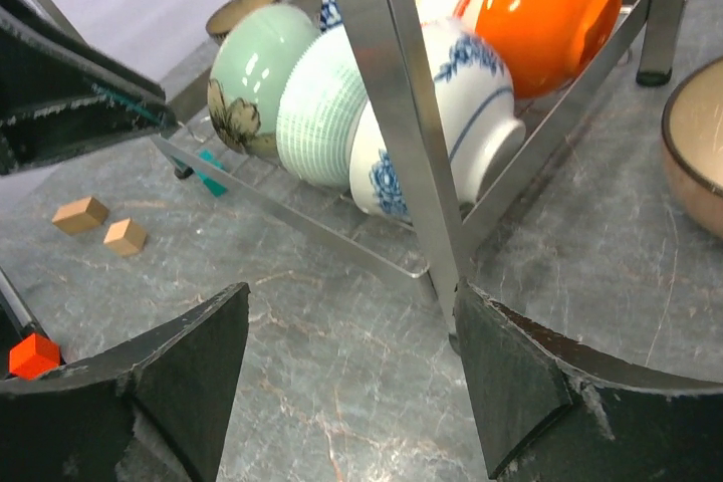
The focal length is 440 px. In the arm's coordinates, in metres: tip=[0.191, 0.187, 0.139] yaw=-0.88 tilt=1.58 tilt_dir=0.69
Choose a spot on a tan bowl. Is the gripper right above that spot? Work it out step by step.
Tan bowl: pixel (722, 117)
Spot straight below the gripper: (433, 411)
Error right in the image ≈ 0.193 m
Error up in the image ≈ 0.130 m
Image right, in the arm's axes = (cos(yaw), sin(yaw)) = (cos(-0.88), sin(-0.88)) = (0.637, -0.771)
Image up, in the arm's axes = (-sin(yaw), cos(yaw)) = (0.771, 0.637)
Move = error right × image right + error up × image up = 0.193 × (0.637, -0.771) + 0.130 × (0.771, 0.637) = (0.223, -0.066) m
Goal = tip + move = (0.191, 0.187) + (0.223, -0.066) = (0.414, 0.121) m
Length of the move = √(0.223² + (-0.066)²) = 0.233 m
Lined up (within 0.02 m)? 0.233 ≥ 0.02, so no
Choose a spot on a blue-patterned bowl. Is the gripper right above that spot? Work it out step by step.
Blue-patterned bowl: pixel (483, 128)
Spot straight below the gripper: (433, 411)
Error right in the image ≈ 0.059 m
Error up in the image ≈ 0.094 m
Image right, in the arm's axes = (cos(yaw), sin(yaw)) = (cos(-0.88), sin(-0.88)) = (0.637, -0.771)
Image up, in the arm's axes = (-sin(yaw), cos(yaw)) = (0.771, 0.637)
Move = error right × image right + error up × image up = 0.059 × (0.637, -0.771) + 0.094 × (0.771, 0.637) = (0.110, 0.014) m
Goal = tip + move = (0.191, 0.187) + (0.110, 0.014) = (0.301, 0.201) m
Length of the move = √(0.110² + 0.014²) = 0.111 m
Lined up (within 0.02 m)? 0.111 ≥ 0.02, so no
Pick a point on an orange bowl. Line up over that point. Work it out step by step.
Orange bowl: pixel (547, 34)
Spot straight below the gripper: (433, 411)
Error right in the image ≈ 0.108 m
Error up in the image ≈ 0.167 m
Image right, in the arm's axes = (cos(yaw), sin(yaw)) = (cos(-0.88), sin(-0.88)) = (0.637, -0.771)
Image up, in the arm's axes = (-sin(yaw), cos(yaw)) = (0.771, 0.637)
Move = error right × image right + error up × image up = 0.108 × (0.637, -0.771) + 0.167 × (0.771, 0.637) = (0.198, 0.023) m
Goal = tip + move = (0.191, 0.187) + (0.198, 0.023) = (0.389, 0.210) m
Length of the move = √(0.198² + 0.023²) = 0.199 m
Lined up already (within 0.02 m)? 0.199 ≥ 0.02, so no
